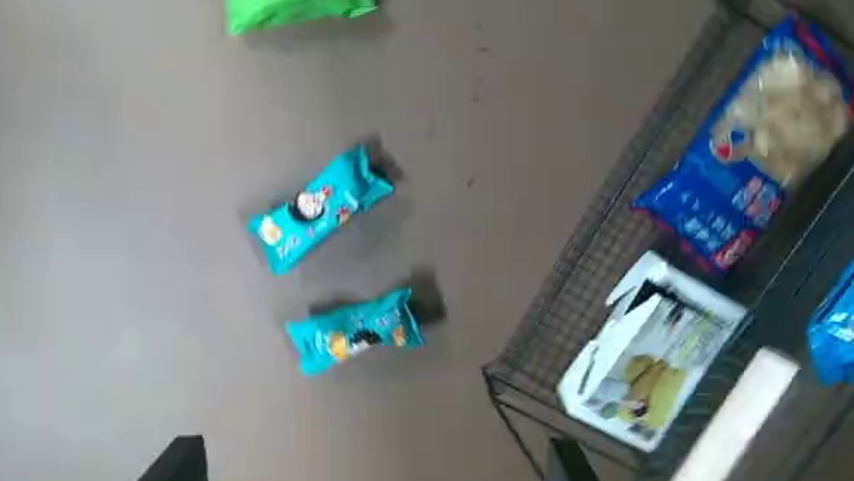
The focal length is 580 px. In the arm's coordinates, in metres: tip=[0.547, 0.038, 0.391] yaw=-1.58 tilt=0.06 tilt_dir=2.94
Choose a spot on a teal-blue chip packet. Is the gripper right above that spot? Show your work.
Teal-blue chip packet: pixel (329, 338)
Spot straight below the gripper: (409, 226)
Error right in the image ≈ -0.072 m
Error up in the image ≈ -0.095 m
Image right, in the arm's axes = (cos(yaw), sin(yaw)) = (cos(-1.58), sin(-1.58)) = (-0.009, -1.000)
Image up, in the arm's axes = (-sin(yaw), cos(yaw)) = (1.000, -0.009)
Move = error right × image right + error up × image up = -0.072 × (-0.009, -1.000) + (-0.095) × (1.000, -0.009) = (-0.094, 0.073) m
Target = tip + move = (0.547, 0.038) + (-0.094, 0.073) = (0.453, 0.111) m
Length of the move = √((-0.094)² + 0.073²) = 0.119 m
Lined up (within 0.02 m)? 0.119 ≥ 0.02, so no
